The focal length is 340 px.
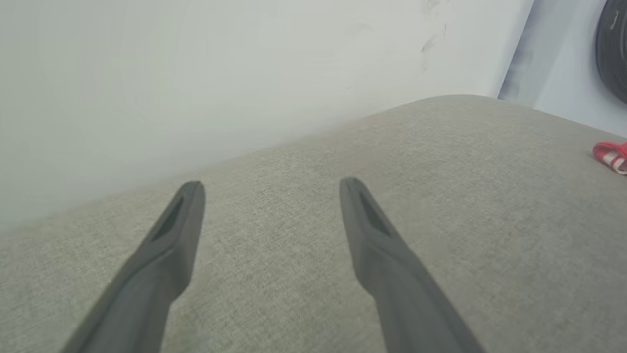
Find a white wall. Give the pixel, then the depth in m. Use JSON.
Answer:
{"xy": [122, 64], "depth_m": 0.326}

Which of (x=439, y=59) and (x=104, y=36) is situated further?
(x=439, y=59)

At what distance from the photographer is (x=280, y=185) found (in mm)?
245

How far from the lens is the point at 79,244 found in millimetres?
184

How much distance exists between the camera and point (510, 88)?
3.242 feet

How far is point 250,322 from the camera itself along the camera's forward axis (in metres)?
0.148

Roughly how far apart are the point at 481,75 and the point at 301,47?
1.958 ft

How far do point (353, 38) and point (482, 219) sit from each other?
0.396 metres

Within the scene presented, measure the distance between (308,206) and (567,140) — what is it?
0.982ft

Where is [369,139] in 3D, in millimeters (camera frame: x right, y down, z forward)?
(52, -35, 326)

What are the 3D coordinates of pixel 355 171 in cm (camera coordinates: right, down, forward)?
(3.2, -0.4, 26.6)

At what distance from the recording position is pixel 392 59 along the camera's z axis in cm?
62.2

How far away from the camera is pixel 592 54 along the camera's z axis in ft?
2.755

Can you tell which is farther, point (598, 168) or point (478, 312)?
point (598, 168)

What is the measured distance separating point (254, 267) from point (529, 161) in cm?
25.6

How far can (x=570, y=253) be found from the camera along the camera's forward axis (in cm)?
20.5

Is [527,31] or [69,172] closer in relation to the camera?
[69,172]

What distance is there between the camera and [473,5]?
0.714 m
